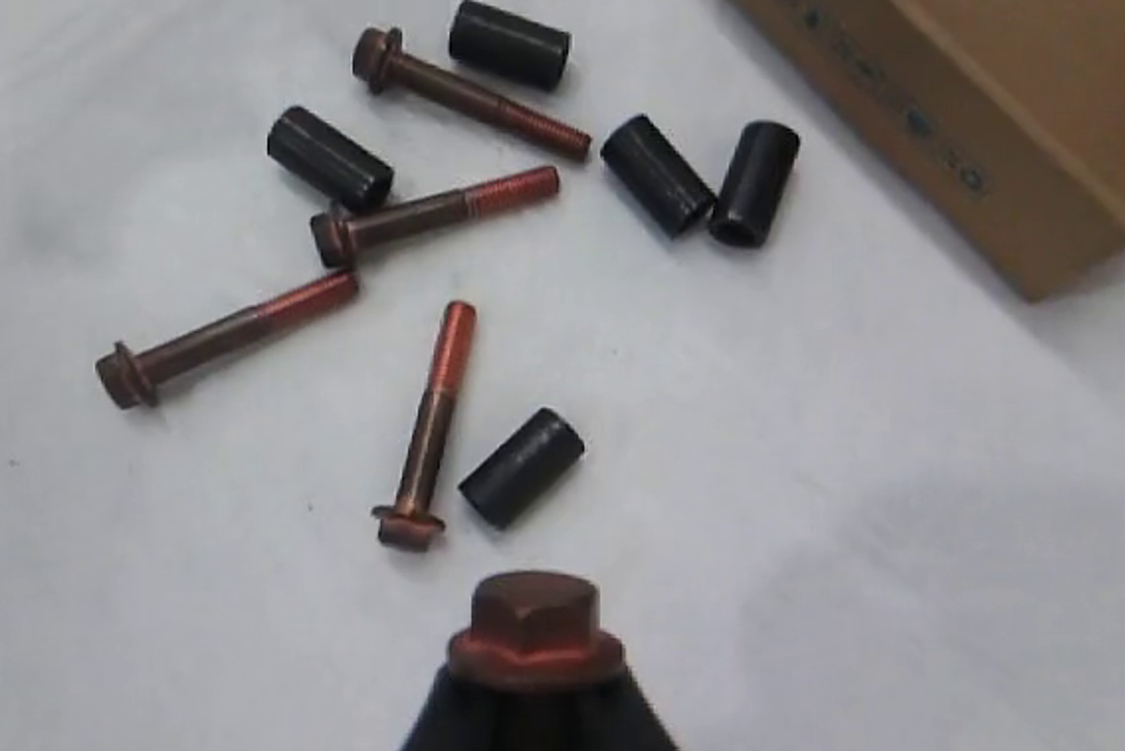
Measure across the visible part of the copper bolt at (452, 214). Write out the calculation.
Real size: about 6.1 cm
Opposite edges: (318, 243), (557, 193)
Size in the image = sqrt((557 - 318)^2 + (243 - 193)^2) = 244 px
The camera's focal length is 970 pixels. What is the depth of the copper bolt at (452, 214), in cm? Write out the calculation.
Depth = focal length * real size / size in the image = 970 * 6.1 / 244 = 24.2 cm
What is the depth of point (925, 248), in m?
0.248
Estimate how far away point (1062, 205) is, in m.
0.215
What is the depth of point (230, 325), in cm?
23.3
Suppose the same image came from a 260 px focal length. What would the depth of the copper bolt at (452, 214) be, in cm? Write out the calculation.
Depth = focal length * real size / size in the image = 260 * 6.1 / 244 = 6.5 cm
